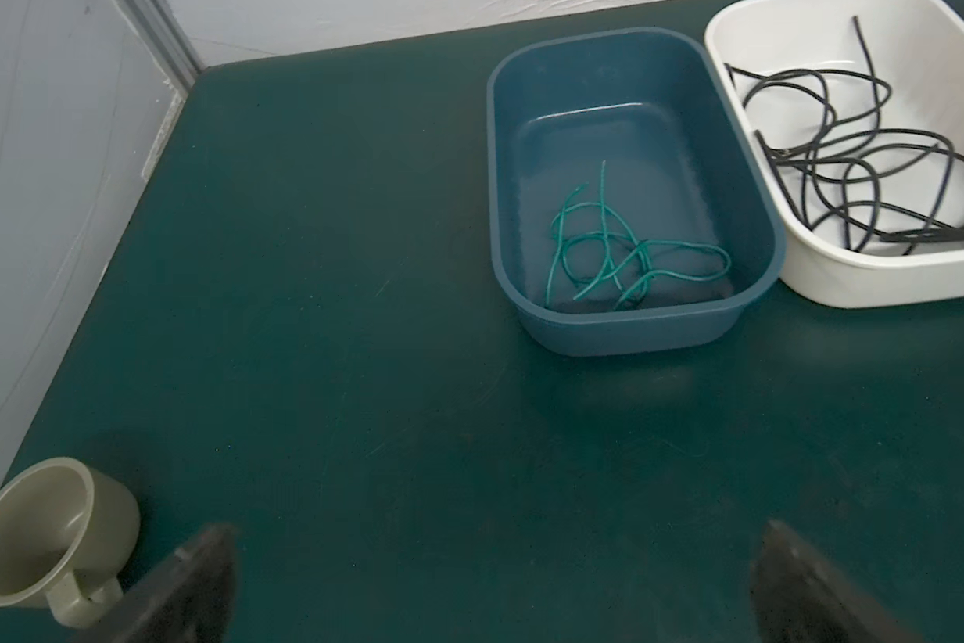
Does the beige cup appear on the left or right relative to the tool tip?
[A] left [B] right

[A]

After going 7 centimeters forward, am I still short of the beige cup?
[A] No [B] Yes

[B]

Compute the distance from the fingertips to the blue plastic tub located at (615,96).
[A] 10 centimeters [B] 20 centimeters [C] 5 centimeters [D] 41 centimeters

[D]

